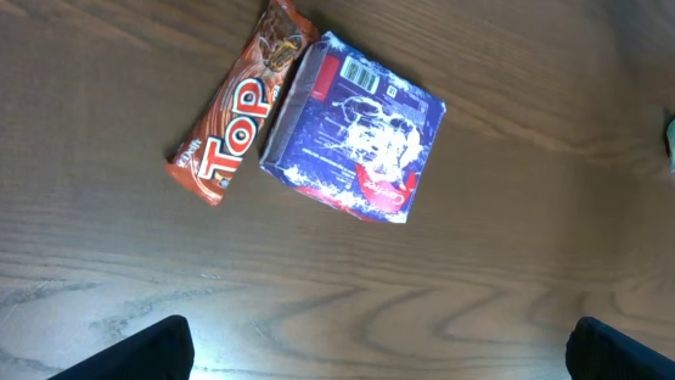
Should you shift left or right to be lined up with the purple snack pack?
Left.
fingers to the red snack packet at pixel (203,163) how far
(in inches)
9.9 inches.
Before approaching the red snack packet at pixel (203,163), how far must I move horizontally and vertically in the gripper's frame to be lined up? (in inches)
5.3 inches to the left and 1.4 inches down.
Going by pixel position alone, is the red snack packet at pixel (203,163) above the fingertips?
Yes.
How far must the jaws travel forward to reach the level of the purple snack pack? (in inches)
9.4 inches.
